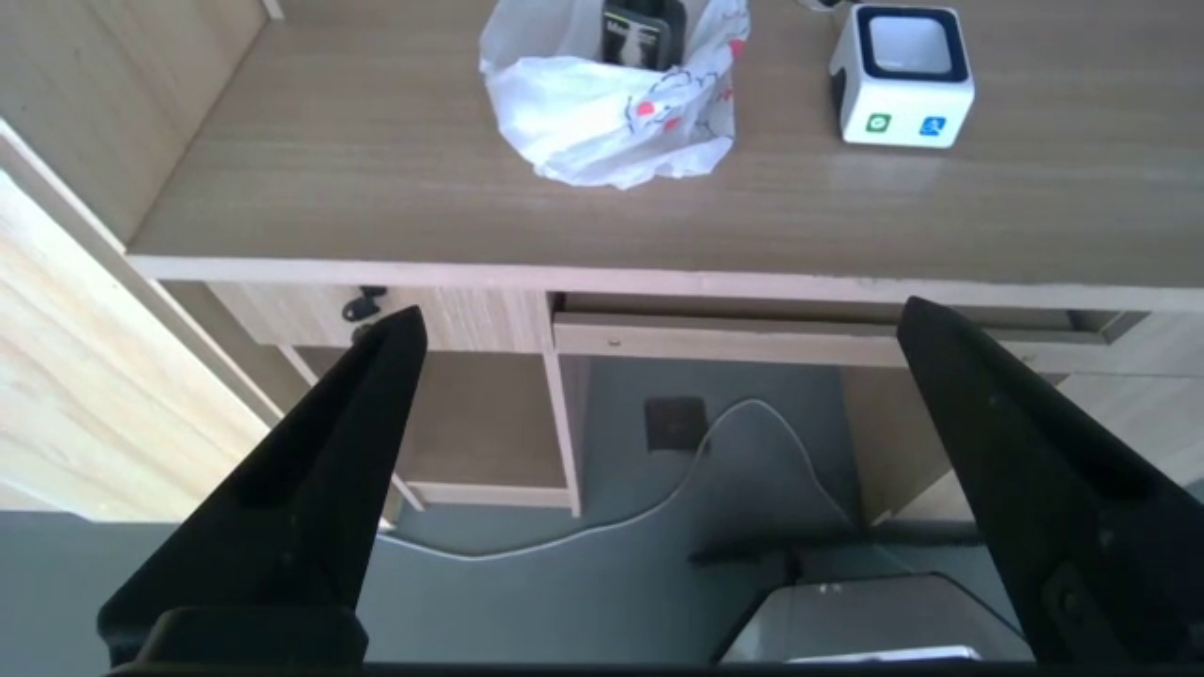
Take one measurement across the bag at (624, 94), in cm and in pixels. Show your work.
Physical span ~ 21.5 cm
Opposite edges: (490, 94), (732, 94)
Apparent span = 732 - 490 = 242 px
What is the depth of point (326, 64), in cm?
61.0
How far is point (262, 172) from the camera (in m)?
0.525
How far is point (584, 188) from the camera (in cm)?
51.6
